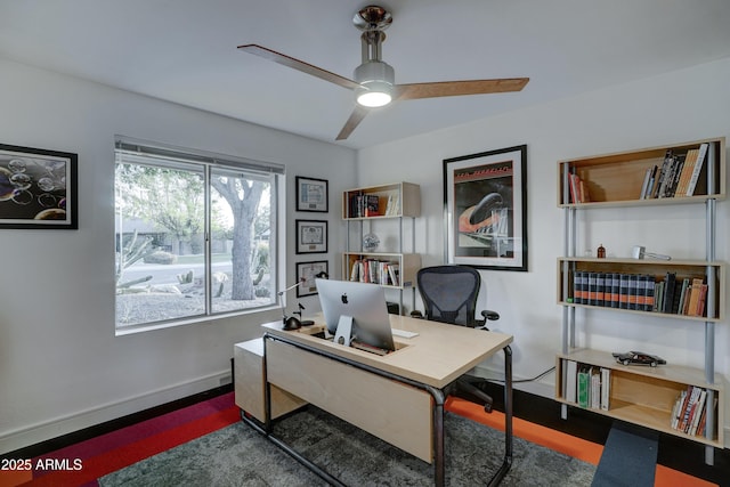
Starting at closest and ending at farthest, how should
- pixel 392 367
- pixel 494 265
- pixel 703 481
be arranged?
pixel 392 367 → pixel 703 481 → pixel 494 265

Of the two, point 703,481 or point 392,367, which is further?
point 703,481

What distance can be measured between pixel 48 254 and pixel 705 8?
4.00 meters

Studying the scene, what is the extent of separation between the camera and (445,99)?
2.80m

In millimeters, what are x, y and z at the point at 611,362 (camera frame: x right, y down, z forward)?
(1683, 809, 2373)

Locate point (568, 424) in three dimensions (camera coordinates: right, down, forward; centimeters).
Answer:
(145, 129, 248)

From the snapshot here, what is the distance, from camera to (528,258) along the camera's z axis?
299 centimetres

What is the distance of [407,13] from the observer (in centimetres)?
170

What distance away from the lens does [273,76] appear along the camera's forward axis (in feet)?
7.80

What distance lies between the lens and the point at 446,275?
2.96 meters

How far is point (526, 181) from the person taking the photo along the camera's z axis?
118 inches

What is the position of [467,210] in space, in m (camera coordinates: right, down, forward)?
(0.99, -0.32, 3.38)

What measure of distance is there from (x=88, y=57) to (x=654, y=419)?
13.9 ft

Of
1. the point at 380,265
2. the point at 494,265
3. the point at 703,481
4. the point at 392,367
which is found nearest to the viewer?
the point at 392,367

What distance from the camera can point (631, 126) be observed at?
2498mm

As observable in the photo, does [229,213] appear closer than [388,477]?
No

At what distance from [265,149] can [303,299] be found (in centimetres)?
163

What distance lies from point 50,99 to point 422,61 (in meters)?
2.46

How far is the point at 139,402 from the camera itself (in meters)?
2.68

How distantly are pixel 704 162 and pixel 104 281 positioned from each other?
4006 mm

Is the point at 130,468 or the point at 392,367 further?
the point at 130,468

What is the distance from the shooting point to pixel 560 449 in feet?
7.14

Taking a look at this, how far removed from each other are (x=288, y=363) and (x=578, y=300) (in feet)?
6.82
